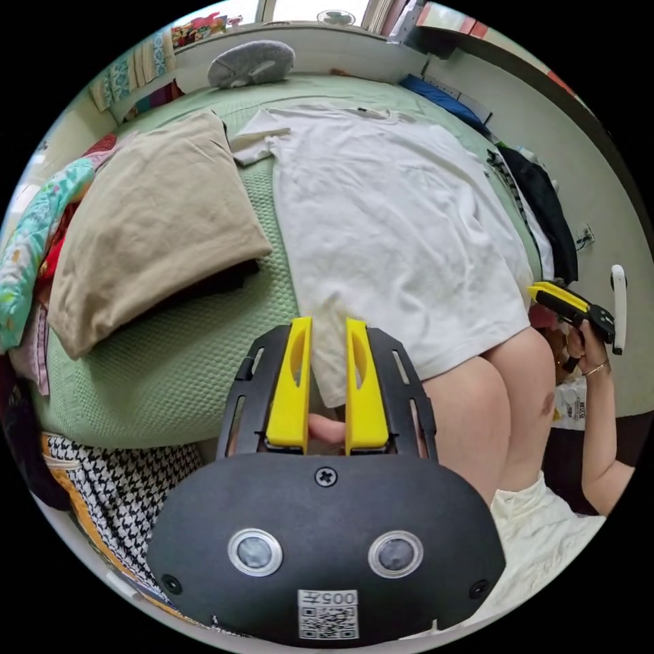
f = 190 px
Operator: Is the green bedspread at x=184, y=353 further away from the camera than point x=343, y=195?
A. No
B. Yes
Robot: A
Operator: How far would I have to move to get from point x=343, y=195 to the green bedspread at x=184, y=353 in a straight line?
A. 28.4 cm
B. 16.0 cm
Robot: A
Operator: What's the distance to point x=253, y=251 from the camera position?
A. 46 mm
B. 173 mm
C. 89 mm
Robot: B
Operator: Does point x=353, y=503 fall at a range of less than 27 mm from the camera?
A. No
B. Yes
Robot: A
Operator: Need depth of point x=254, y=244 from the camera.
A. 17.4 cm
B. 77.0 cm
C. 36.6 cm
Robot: A
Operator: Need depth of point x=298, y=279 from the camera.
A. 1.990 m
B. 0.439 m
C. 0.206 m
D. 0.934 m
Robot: C
